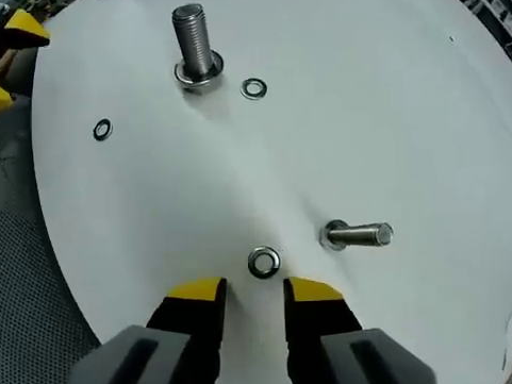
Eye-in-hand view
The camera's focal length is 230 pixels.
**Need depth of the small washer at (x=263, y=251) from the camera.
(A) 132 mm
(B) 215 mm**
(A) 132 mm

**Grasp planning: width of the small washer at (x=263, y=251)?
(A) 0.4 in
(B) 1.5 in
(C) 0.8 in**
(C) 0.8 in

